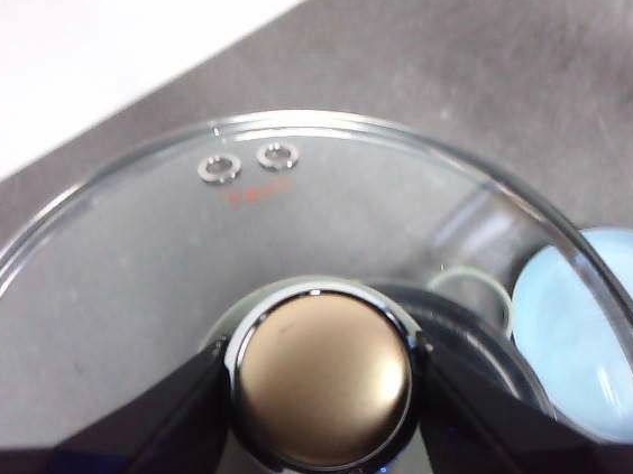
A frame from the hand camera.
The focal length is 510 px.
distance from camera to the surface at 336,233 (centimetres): 54
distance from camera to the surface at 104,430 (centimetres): 8
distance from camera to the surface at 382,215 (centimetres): 54
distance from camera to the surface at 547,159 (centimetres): 58
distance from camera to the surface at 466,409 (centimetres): 9
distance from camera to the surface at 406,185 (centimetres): 53
